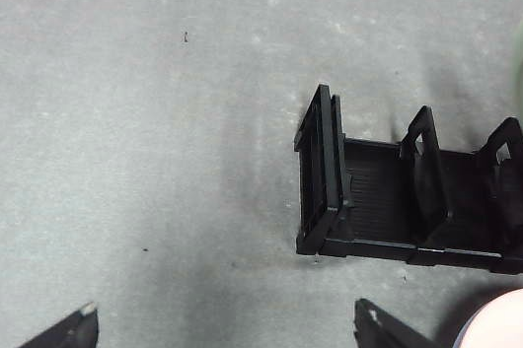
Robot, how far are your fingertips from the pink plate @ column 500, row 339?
0.327 meters
